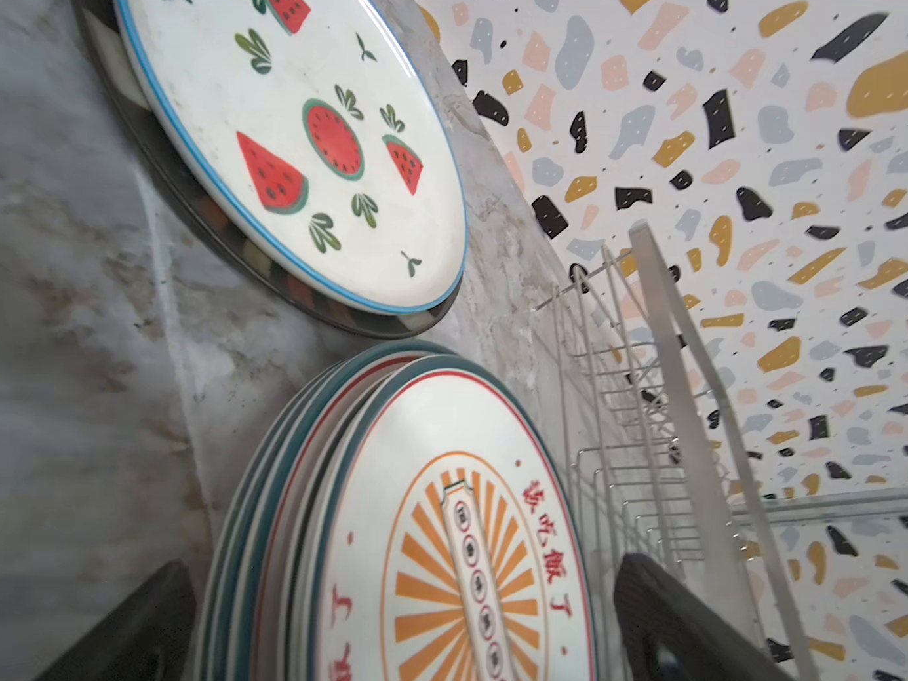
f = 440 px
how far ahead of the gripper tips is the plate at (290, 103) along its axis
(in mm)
169 mm from the fingertips.
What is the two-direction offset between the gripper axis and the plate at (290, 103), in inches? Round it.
The gripper should go 2 in left and 3 in up.
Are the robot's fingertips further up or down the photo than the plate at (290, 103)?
In the photo, the robot's fingertips appear further down.
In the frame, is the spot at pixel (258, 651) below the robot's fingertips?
Yes.
